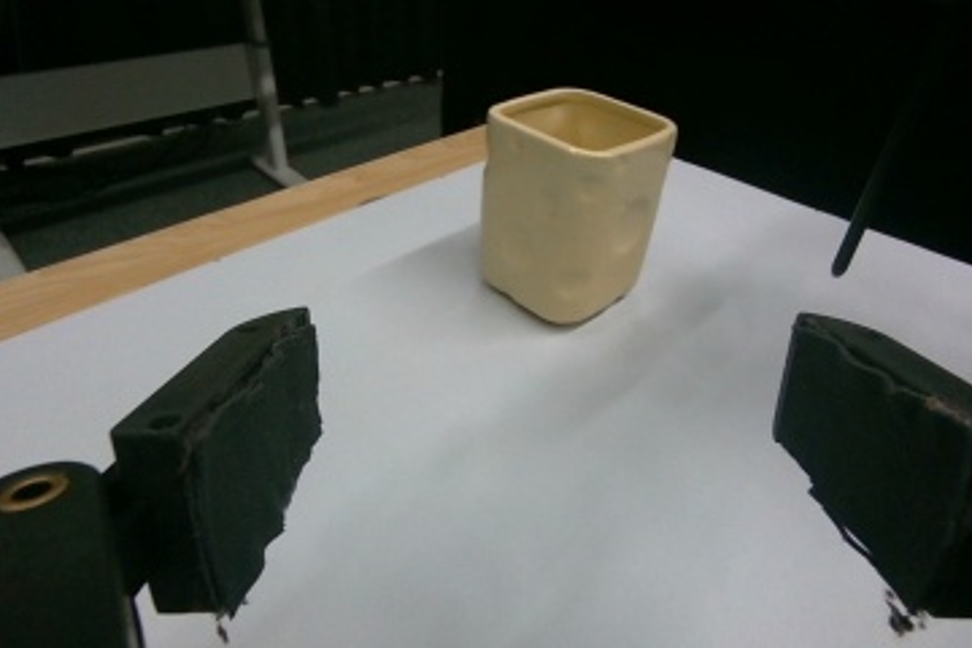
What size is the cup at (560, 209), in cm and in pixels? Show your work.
Actual size ≈ 13.6 cm
Opposite edges: (534, 311), (591, 92)
Size in pixels = √((591 - 534)² + (311 - 92)²) = 226 px
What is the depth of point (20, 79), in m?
1.278
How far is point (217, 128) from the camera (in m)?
2.056
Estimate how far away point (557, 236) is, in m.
0.307
